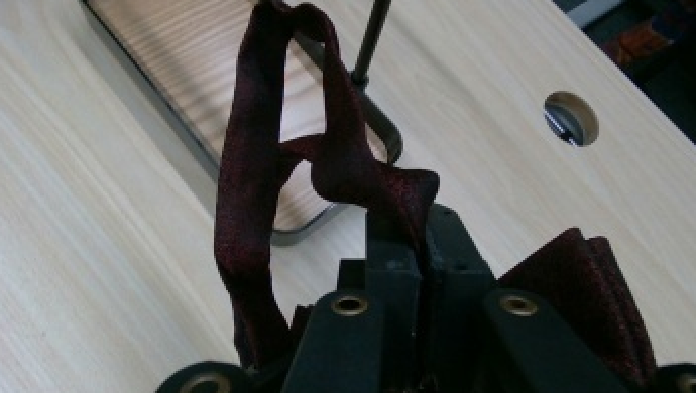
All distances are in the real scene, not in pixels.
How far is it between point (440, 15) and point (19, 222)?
30.9cm

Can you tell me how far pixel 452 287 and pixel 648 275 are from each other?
0.293 m

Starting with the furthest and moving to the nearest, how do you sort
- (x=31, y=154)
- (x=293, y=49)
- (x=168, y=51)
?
(x=293, y=49) → (x=168, y=51) → (x=31, y=154)

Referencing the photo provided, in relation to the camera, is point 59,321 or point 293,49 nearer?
point 59,321

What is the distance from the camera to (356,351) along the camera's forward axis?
0.061 m

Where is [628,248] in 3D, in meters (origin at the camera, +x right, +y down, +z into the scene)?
(0.198, 0.037, 0.298)

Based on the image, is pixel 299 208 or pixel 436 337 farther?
pixel 299 208

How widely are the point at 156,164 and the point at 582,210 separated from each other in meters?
0.280

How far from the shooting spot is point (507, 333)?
63 mm

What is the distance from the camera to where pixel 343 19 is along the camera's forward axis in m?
0.324

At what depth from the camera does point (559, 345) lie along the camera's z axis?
0.197 ft

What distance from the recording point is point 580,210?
11.91 inches

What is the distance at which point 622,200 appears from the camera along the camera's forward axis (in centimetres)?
31.4

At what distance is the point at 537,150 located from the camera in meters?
0.315

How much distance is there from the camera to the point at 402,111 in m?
0.303

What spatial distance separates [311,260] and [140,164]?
4.34 inches

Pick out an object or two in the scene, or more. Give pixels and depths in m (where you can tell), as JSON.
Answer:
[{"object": "dark red bow tie", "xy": [345, 174]}, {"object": "tray", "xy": [158, 29], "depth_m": 0.276}]

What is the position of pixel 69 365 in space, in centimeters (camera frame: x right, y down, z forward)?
(-13.0, 7.9, 20.7)
